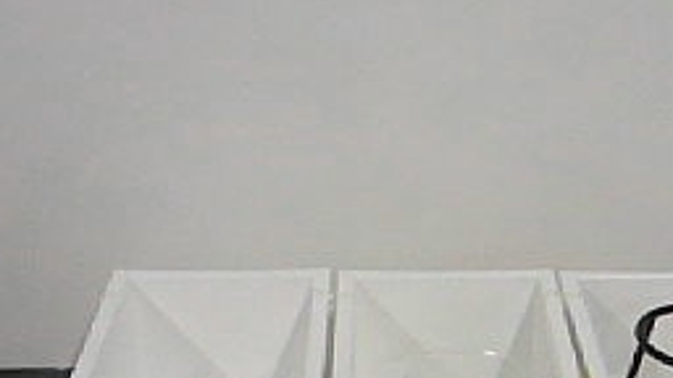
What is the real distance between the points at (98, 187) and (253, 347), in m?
0.17
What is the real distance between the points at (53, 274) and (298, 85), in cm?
24.2
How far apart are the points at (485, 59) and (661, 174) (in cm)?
15.7
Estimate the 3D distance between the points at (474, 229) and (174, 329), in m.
0.23
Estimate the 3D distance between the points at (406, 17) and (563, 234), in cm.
20.4
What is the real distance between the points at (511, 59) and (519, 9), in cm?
3.7
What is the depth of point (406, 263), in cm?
98.2
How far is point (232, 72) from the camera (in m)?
0.92
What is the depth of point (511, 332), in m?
0.93
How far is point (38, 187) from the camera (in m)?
0.95
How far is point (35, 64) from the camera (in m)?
0.91
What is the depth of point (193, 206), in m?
0.96
